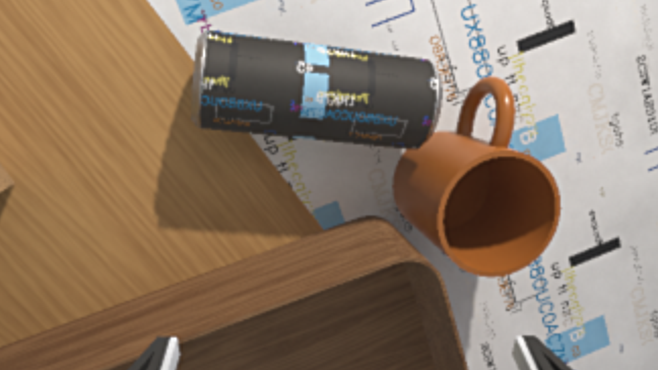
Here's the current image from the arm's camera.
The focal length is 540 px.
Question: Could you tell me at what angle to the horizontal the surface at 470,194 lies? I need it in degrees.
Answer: 0°

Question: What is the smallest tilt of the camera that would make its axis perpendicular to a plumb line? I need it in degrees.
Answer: 73°

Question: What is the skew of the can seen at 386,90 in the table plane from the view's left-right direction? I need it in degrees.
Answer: 7°

